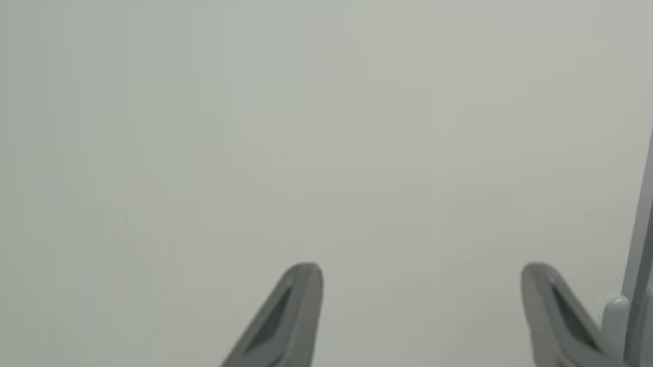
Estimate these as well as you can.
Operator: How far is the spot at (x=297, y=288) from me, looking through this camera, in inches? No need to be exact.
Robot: 4
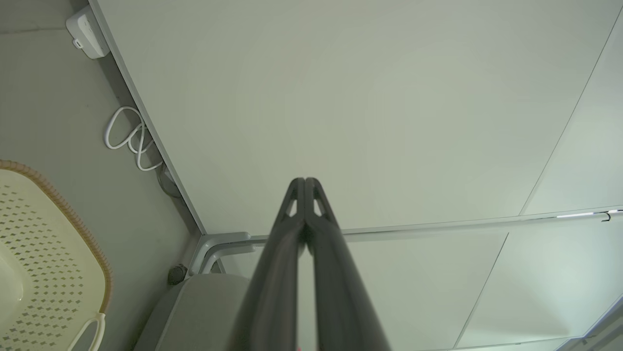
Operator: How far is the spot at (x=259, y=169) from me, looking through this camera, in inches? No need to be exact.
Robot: 29
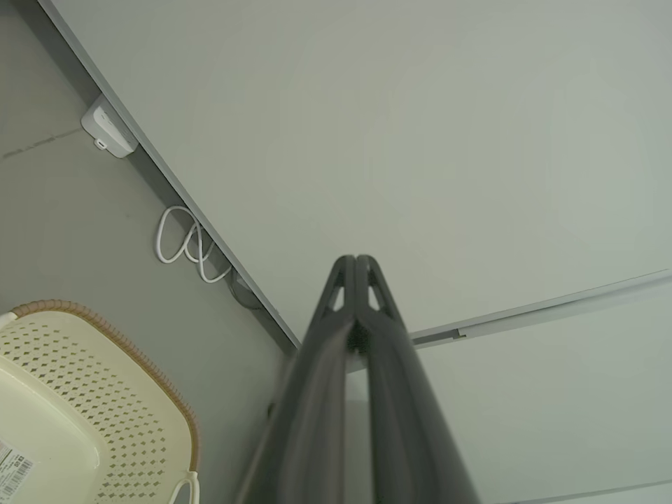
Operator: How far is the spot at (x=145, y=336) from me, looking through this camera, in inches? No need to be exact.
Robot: 25
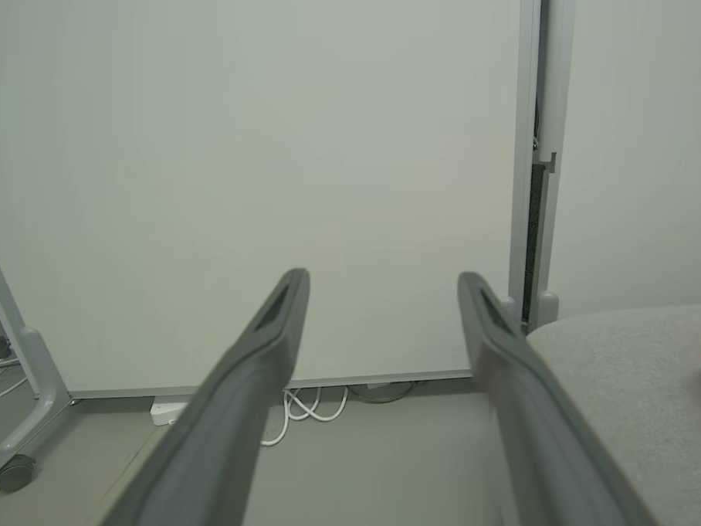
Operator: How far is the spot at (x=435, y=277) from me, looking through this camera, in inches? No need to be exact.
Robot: 27
